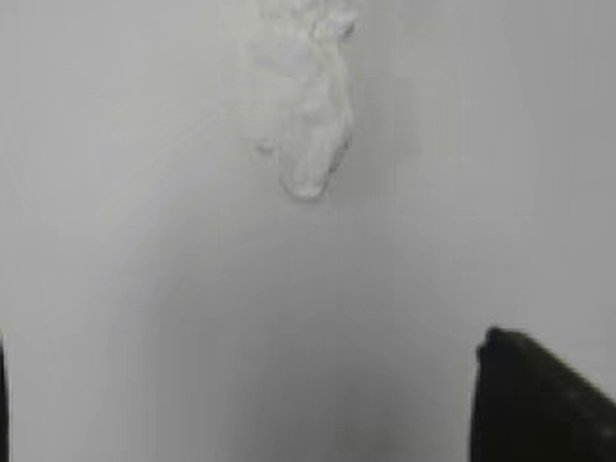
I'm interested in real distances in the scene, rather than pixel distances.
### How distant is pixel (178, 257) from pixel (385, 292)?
The segment joining pixel (385, 292) and pixel (178, 257) has a length of 0.079 m.

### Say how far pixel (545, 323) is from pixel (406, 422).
The direct distance between pixel (545, 323) and pixel (406, 422) works out to 0.064 m.

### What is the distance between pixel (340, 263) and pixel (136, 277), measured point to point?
Taking depth into account, pixel (340, 263) and pixel (136, 277) are 0.077 m apart.

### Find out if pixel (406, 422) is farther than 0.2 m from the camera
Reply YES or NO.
YES.

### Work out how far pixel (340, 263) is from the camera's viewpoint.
Pixel (340, 263) sits 0.345 m from the camera.

